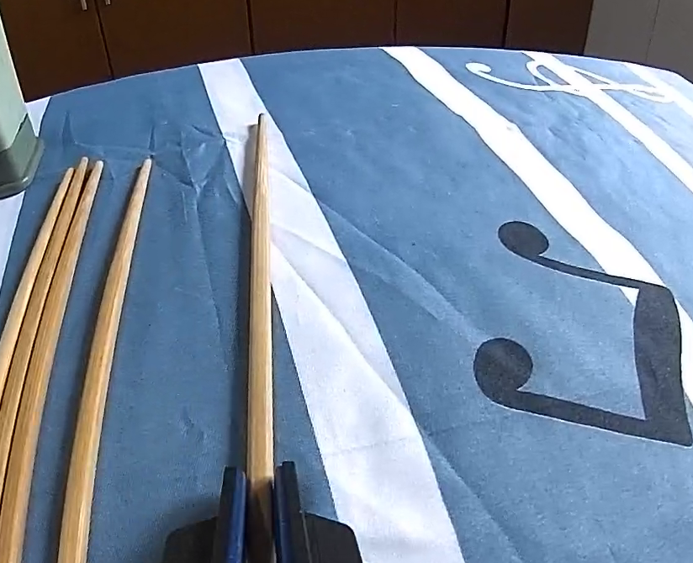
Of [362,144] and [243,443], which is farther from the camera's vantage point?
[362,144]

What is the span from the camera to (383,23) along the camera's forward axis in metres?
1.36

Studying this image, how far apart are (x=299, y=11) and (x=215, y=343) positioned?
1332 millimetres

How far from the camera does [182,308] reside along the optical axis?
0.17 metres

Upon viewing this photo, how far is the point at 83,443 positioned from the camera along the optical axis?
12.2cm

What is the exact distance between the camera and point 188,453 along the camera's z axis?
0.13m

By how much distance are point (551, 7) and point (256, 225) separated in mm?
1692

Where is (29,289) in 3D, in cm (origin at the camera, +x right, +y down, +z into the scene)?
(-11.2, 0.0, 16.1)

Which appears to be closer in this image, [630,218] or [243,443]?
[243,443]

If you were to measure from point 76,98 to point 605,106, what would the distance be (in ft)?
1.18

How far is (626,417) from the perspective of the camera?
0.14 metres

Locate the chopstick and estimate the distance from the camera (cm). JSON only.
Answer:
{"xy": [259, 328], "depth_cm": 15.7}

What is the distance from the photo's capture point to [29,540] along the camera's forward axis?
0.10 m

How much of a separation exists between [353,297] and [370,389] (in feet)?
0.12

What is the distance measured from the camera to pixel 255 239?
0.19m

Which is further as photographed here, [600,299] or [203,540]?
[600,299]

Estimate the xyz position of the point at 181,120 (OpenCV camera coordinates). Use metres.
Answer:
(-0.085, -0.088, 0.260)

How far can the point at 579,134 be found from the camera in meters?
0.28
